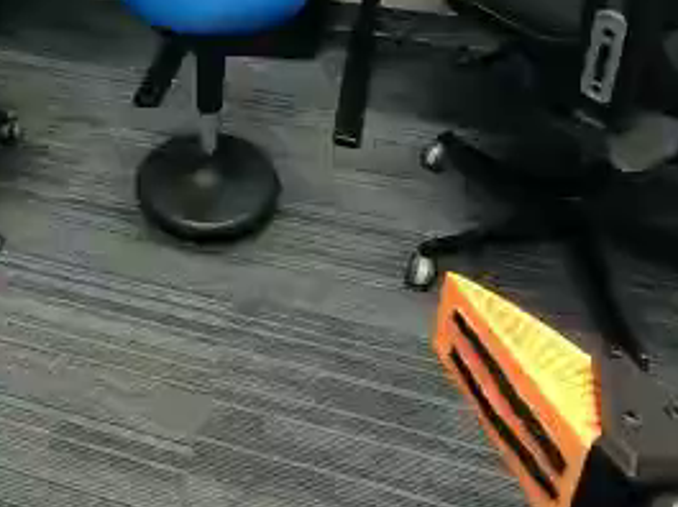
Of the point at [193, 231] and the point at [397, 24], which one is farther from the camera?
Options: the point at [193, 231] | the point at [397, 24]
the point at [397, 24]

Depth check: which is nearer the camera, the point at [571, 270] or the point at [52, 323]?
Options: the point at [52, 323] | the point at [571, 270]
the point at [52, 323]

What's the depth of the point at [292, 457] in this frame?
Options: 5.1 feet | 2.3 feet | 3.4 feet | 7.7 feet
3.4 feet

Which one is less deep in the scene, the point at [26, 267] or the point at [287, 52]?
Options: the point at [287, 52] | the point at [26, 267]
the point at [26, 267]

